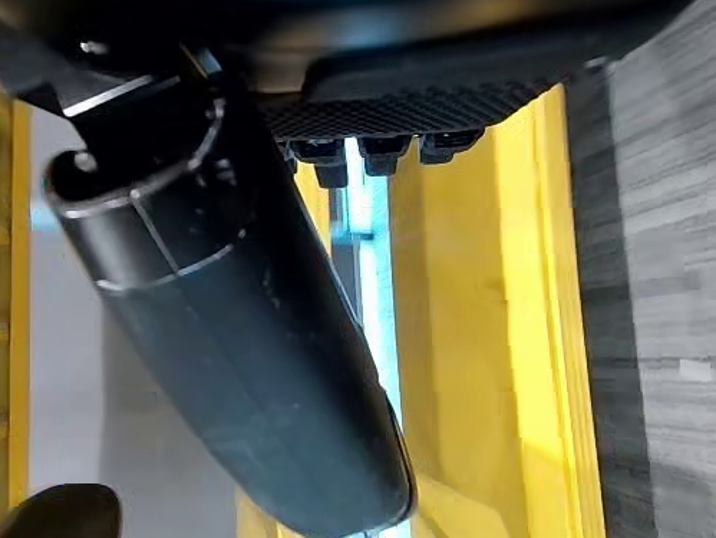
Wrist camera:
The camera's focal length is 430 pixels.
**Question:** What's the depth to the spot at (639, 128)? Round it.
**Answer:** approx. 0.76 m

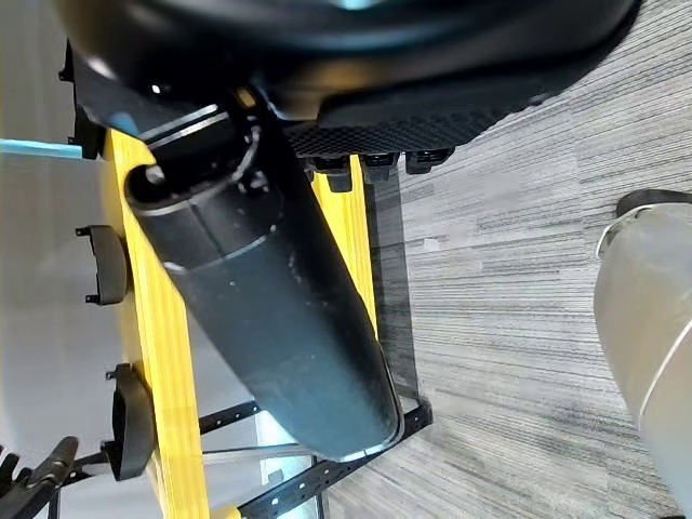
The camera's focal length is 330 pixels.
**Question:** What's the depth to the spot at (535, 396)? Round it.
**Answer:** approx. 0.64 m

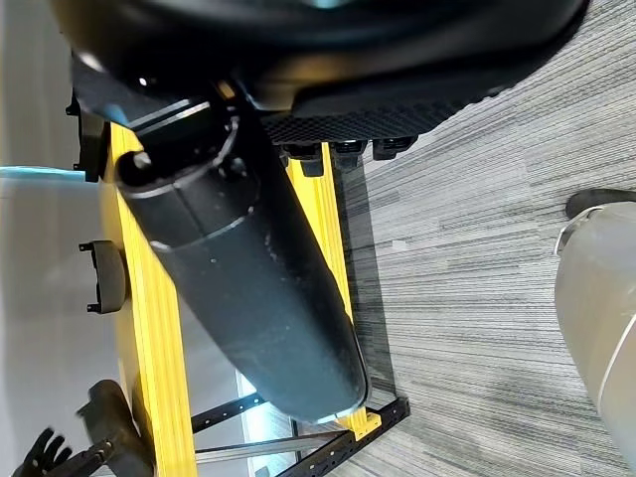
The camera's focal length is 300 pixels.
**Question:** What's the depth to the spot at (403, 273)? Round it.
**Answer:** approx. 0.80 m

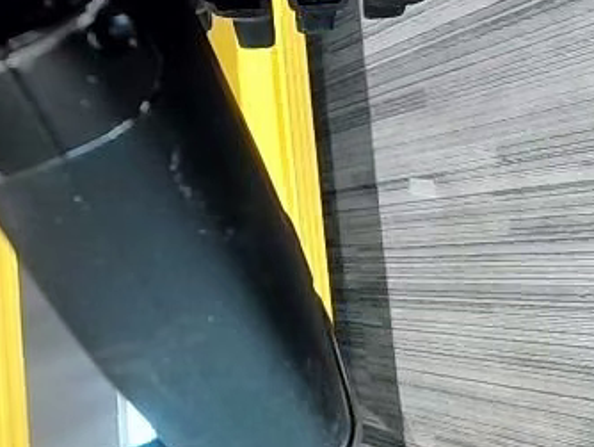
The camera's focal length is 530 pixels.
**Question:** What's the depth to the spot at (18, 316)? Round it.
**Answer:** approx. 0.50 m

